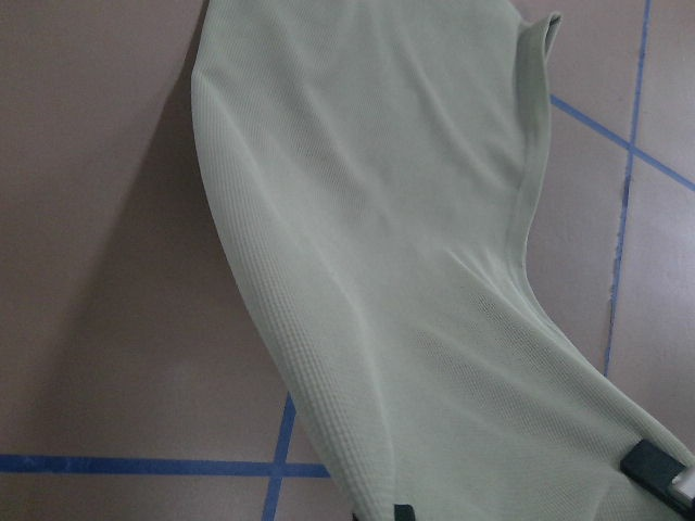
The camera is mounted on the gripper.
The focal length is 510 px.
point-to-point distance the spot at (327, 74)–the spot at (138, 404) (centimetres) ... 27.1
the spot at (257, 419) camera range (centimetres) ... 36.4
depth reading for the spot at (684, 64) (centimetres) ... 70.4
sensor-to-spot at (327, 74) distance (centimetres) ... 38.7
larger camera distance the spot at (138, 404) or the spot at (598, 29) ... spot at (598, 29)
